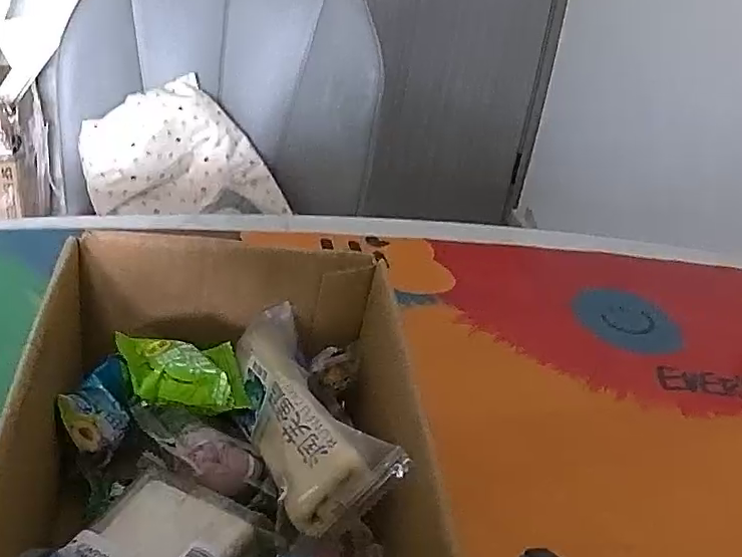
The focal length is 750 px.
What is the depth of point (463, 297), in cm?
54.8
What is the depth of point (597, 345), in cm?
51.6
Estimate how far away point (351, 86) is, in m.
1.015
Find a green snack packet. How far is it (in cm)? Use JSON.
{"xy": [167, 371], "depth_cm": 32.8}
